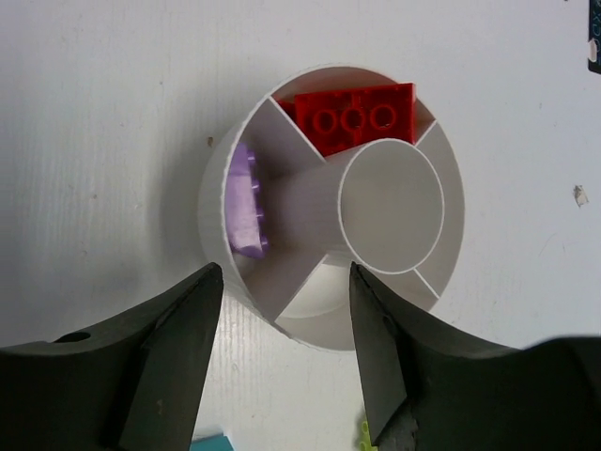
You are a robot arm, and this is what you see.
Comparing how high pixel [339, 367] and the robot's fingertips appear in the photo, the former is lower.
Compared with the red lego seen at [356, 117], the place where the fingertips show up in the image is lower.
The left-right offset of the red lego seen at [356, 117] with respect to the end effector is 4 cm right.
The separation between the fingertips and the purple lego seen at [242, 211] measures 5 cm.
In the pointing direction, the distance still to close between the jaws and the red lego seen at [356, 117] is 9 cm.
